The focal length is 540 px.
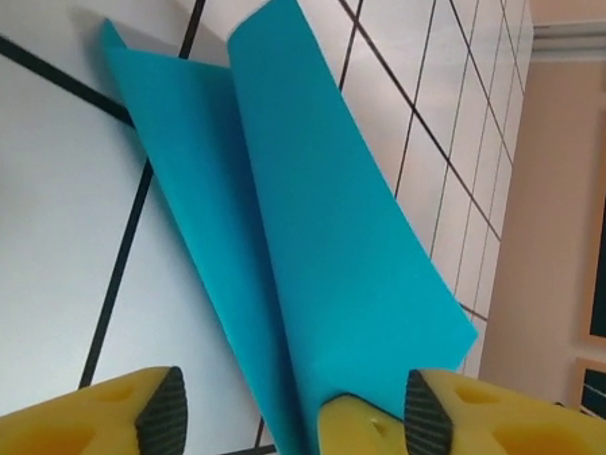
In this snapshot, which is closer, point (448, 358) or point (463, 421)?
point (463, 421)

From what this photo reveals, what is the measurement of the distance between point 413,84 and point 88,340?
26.1 centimetres

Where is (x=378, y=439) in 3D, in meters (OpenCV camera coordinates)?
(0.022, 0.062, 0.161)

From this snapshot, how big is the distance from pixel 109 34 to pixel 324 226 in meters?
0.077

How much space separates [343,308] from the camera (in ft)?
0.528

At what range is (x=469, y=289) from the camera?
0.555m

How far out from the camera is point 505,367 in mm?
701

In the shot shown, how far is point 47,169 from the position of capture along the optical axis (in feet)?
0.409

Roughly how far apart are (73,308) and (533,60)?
2.641 ft

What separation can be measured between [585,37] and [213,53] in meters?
0.749

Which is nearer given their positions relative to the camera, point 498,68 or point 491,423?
point 491,423

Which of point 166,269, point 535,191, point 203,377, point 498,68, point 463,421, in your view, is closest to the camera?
point 463,421

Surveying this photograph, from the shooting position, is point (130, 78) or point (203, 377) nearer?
point (130, 78)

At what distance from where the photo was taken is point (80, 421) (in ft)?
0.238

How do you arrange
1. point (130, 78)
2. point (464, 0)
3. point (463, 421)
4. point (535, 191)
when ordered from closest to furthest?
point (463, 421)
point (130, 78)
point (464, 0)
point (535, 191)

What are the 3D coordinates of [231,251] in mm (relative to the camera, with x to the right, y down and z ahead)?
(-24, 8, 183)

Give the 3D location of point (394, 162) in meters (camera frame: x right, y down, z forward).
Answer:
(0.055, -0.039, 0.324)

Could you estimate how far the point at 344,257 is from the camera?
0.508ft

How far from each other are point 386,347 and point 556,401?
1.992 ft

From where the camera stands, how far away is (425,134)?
0.370m

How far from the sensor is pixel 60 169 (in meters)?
0.127

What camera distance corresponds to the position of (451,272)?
0.478 meters

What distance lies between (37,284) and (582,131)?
0.772m
